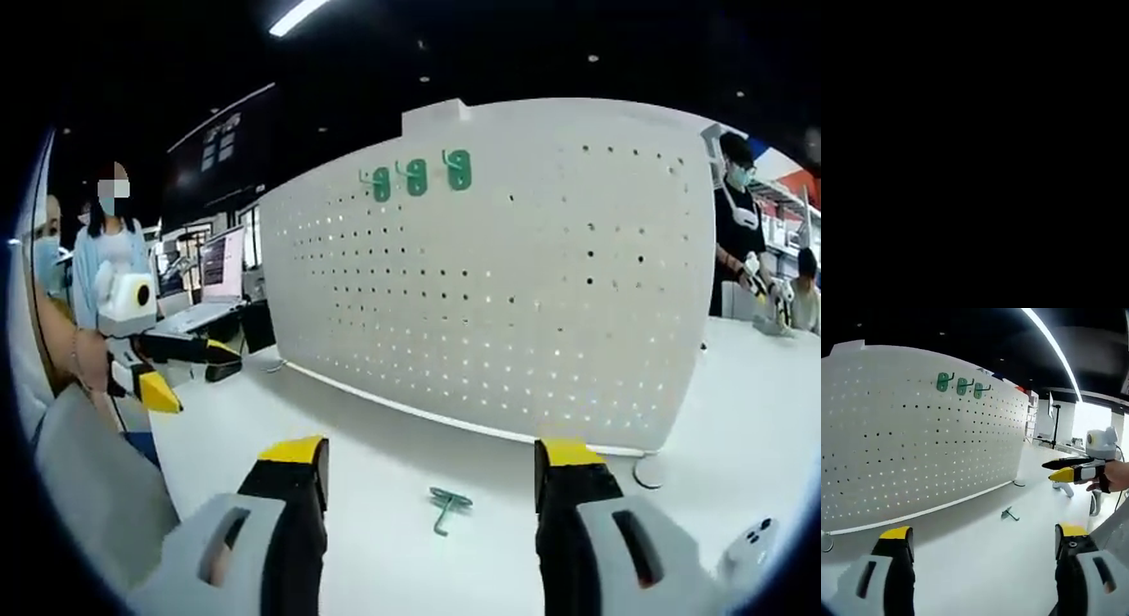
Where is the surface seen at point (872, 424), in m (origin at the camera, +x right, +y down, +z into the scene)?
(-0.187, -0.069, 0.188)

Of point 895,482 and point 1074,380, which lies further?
point 1074,380

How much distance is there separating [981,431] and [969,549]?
0.294 metres

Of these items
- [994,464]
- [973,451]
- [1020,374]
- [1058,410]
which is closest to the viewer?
[973,451]

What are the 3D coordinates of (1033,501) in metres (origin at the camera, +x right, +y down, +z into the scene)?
(0.201, 0.136, 0.422)

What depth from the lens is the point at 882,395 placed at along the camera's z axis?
183 mm

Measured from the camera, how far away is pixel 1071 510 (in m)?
0.357

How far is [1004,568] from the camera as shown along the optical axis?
188 mm

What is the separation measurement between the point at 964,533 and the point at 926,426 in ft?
0.809

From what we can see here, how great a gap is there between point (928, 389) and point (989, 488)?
36.6 cm

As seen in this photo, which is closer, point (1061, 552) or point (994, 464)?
point (1061, 552)

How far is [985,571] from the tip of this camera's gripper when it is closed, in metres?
0.151

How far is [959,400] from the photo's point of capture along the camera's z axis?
0.298 meters

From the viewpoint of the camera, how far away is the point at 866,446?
0.192m

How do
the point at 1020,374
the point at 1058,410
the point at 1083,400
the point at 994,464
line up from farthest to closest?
the point at 1083,400, the point at 1020,374, the point at 1058,410, the point at 994,464

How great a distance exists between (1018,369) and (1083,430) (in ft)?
11.119

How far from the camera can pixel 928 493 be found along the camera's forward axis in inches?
12.28

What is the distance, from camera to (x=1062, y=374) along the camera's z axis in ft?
8.979

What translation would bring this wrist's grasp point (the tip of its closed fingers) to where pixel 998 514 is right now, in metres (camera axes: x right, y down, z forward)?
(0.058, 0.092, 0.225)

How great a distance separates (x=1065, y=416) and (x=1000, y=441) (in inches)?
215.82

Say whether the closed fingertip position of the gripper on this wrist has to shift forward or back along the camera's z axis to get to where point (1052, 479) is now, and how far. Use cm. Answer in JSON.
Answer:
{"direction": "forward", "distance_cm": 9.6}

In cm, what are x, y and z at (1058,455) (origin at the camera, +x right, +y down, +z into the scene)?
(94.8, -8.2, 134.7)

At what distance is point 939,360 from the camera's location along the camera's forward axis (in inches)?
8.89

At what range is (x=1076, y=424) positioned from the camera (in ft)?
13.238

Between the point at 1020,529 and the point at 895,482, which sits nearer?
the point at 895,482

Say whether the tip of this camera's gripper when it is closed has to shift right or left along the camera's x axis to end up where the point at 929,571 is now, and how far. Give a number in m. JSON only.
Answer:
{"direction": "left", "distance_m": 0.088}

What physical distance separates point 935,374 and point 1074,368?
156.82 inches
